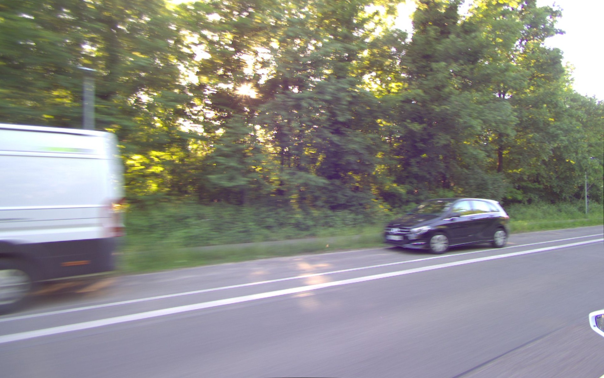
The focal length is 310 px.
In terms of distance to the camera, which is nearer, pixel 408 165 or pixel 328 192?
pixel 328 192

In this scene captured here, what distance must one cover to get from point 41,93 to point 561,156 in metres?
37.9

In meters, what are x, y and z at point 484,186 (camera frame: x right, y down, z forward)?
(12.54, -0.32, 21.51)

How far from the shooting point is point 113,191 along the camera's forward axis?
4.78 metres

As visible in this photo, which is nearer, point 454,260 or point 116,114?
point 454,260

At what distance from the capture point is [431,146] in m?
18.5

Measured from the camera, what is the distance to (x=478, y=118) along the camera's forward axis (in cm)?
1571

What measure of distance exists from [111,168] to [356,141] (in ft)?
36.3

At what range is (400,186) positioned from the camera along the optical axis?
18.3 meters

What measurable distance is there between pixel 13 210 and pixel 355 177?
55.6 ft

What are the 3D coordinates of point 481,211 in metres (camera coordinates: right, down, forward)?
(5.53, 0.61, 9.68)

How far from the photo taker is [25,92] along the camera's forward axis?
10202 mm

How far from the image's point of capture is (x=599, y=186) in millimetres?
35067

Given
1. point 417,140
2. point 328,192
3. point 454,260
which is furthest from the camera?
point 417,140

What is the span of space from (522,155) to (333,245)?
20.4 m

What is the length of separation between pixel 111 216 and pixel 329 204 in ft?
44.4

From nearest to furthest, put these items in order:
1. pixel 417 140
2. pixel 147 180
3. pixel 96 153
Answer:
1. pixel 96 153
2. pixel 147 180
3. pixel 417 140

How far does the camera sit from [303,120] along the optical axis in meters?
13.4

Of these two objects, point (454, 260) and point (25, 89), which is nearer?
point (454, 260)

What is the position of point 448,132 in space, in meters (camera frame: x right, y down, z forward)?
(8.08, -3.19, 17.37)

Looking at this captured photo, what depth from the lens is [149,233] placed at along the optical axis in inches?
409

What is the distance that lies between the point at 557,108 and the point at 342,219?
2034 centimetres

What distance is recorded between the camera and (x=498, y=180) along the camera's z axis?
70.6ft
